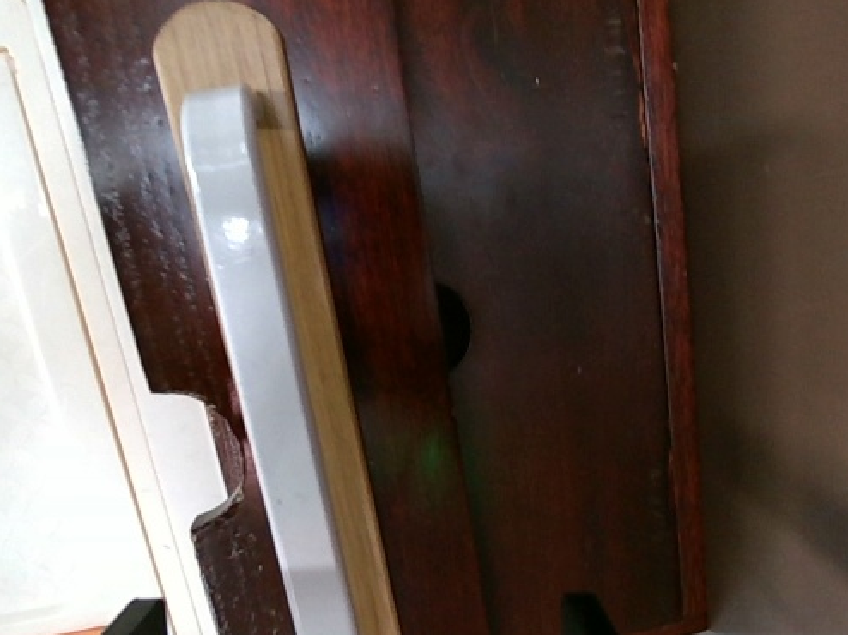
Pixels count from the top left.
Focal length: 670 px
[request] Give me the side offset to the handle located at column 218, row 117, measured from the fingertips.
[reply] That's 2.7 cm to the left.
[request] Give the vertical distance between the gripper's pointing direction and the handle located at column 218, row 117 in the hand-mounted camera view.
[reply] Move 10.5 cm up.
